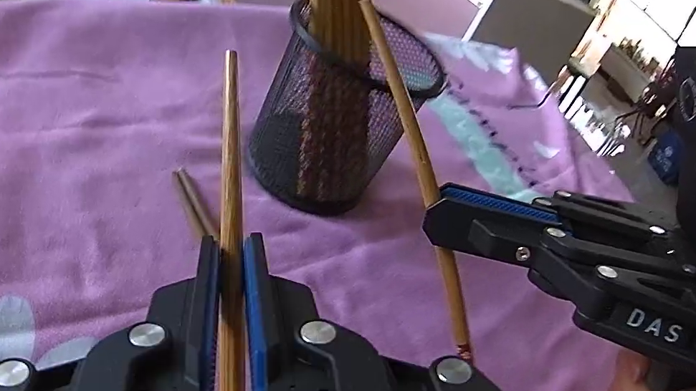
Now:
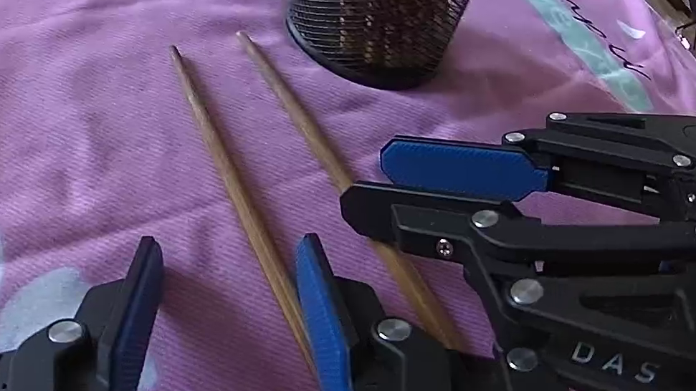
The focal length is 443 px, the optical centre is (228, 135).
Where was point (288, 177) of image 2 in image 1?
hidden
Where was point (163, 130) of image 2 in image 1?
[152, 240]
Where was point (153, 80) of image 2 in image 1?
[143, 198]
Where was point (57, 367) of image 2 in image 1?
on the gripper
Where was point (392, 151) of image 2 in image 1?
moved
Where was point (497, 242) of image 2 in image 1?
on the gripper
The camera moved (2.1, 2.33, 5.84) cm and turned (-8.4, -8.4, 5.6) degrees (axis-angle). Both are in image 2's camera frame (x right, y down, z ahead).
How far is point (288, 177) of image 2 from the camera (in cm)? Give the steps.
Match in image 1: hidden, so can't triangulate
Estimated depth ≈ 14.8 cm
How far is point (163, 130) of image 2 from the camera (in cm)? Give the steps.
Match in image 1: (152, 240)
Lens distortion: small
Corrected for the turn = (152, 240) rotated by (8.4, 8.4, -5.6) degrees = (226, 176)
Parallax in x = 226 - 163 = 63 px
Pixels from centre = 226 - 228 = -2 px
Depth = (focal length × move right - pixels from centre × move ahead) / parallax = (443 × 2.1 - (-2) × 5.84) / 63 = (930.3 - (-11.68)) / 63 = 941.98 / 63 = 15.0 cm
